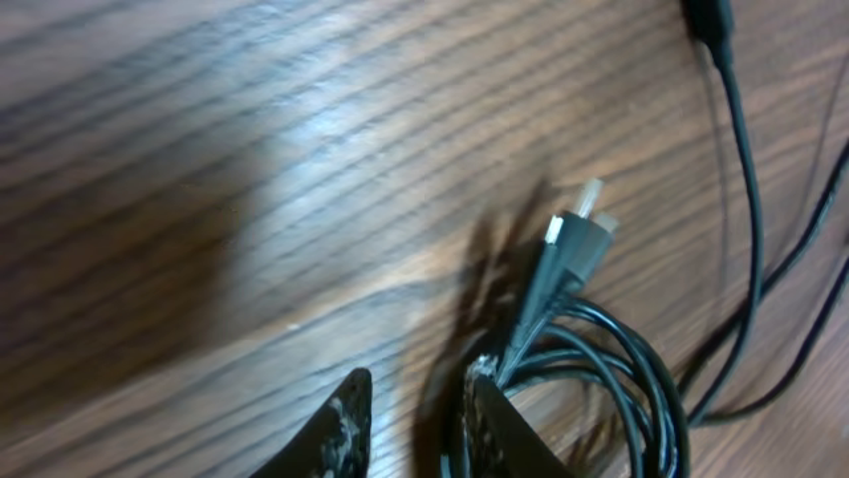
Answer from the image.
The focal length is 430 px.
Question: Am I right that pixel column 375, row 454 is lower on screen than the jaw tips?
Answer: yes

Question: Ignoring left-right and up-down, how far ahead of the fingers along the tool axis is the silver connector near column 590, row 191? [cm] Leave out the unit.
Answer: 7.1

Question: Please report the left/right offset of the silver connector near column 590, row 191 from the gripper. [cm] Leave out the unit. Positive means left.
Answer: -5.8

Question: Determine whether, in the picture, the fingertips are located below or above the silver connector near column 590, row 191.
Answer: below

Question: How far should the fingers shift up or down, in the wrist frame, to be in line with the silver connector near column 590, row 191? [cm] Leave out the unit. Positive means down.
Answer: -2.1

